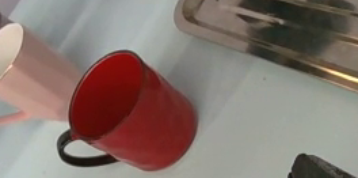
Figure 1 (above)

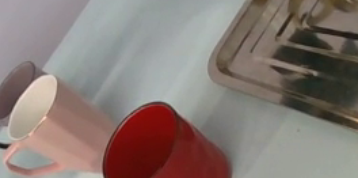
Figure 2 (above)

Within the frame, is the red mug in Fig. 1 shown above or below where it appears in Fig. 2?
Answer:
Above
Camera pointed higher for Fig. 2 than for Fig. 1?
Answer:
Yes
